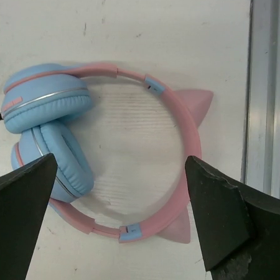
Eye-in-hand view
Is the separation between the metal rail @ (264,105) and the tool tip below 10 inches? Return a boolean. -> True
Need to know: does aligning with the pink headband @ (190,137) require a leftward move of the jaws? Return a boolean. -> False
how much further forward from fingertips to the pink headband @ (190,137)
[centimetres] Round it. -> About 8 centimetres.
